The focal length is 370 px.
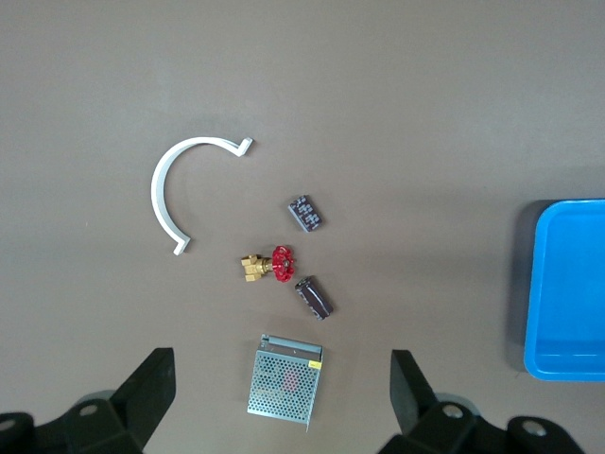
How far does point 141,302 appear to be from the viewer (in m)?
0.582

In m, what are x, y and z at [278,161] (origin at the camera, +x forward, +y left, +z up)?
(0.523, 0.039, 0.099)

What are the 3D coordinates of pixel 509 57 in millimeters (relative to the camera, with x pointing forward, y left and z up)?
(477, -267, 228)

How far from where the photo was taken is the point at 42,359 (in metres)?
0.614

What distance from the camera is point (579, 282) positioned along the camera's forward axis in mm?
524

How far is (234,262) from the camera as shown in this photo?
0.558m

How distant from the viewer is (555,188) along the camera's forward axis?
50.5 cm

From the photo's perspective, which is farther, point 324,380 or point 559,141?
point 324,380

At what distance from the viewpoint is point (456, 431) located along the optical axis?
9.6cm

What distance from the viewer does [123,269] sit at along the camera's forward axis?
572mm

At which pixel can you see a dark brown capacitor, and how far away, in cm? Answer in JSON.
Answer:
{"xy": [314, 298], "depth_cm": 53.8}

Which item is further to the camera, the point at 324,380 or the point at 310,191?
the point at 324,380

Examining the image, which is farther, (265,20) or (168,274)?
(168,274)

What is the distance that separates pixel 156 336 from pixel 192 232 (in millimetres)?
187

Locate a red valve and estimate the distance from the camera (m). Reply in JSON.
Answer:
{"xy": [277, 266], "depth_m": 0.505}

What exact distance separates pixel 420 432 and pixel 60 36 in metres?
0.646

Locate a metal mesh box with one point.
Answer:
[285, 378]

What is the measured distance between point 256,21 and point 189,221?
0.969ft

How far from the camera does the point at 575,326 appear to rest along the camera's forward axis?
53.9 cm

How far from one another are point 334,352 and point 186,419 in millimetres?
282
